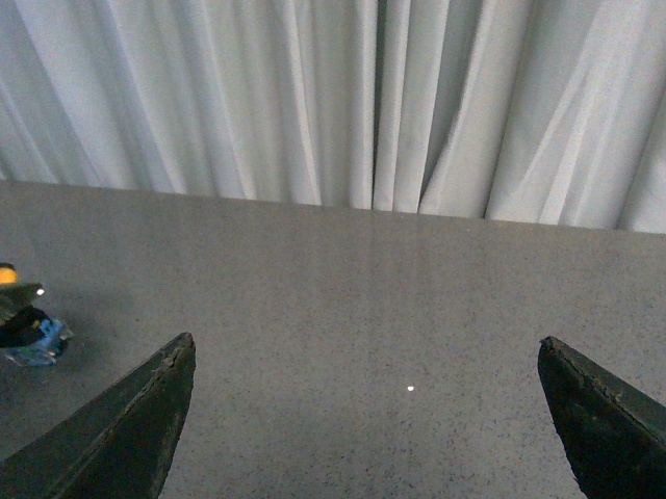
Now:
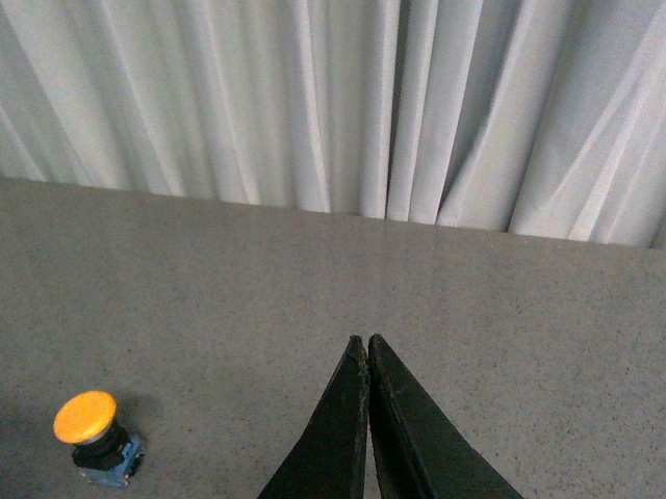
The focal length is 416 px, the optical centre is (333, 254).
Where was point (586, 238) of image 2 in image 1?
[555, 222]
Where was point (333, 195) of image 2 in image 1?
[324, 190]
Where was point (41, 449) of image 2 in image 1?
[61, 396]
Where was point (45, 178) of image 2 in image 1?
[57, 180]
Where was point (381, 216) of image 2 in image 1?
[367, 207]
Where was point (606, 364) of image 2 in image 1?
[565, 323]
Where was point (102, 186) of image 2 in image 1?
[110, 187]
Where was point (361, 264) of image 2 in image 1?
[348, 247]
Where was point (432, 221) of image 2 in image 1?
[414, 210]
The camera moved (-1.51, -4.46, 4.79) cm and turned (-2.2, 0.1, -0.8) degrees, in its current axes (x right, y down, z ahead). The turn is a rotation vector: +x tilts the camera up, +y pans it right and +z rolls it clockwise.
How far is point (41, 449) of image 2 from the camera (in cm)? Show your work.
Match in image 1: (61, 396)
Lens distortion: small
Corrected for the turn = (61, 396) rotated by (2.2, -0.1, 0.8) degrees = (61, 375)
Parallax in y = 375 - 449 = -74 px
Pixels from centre = 375 - 254 = 121 px
Depth = (focal length * move down - pixels from centre * move ahead) / parallax = (416 * (-4.46) - 121 * 4.79) / (-74) = (-1855.36 - 579.59) / (-74) = -2434.95 / (-74) = 32.9 cm
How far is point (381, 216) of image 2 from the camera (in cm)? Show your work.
Match in image 1: (367, 207)
Lens distortion: small
Corrected for the turn = (367, 207) rotated by (2.2, -0.1, 0.8) degrees = (367, 191)
Parallax in y = 191 - 216 = -25 px
Pixels from centre = 191 - 254 = -63 px
Depth = (focal length * move down - pixels from centre * move ahead) / parallax = (416 * (-4.46) - (-63) * 4.79) / (-25) = (-1855.36 - (-301.77)) / (-25) = -1553.59 / (-25) = 62.1 cm
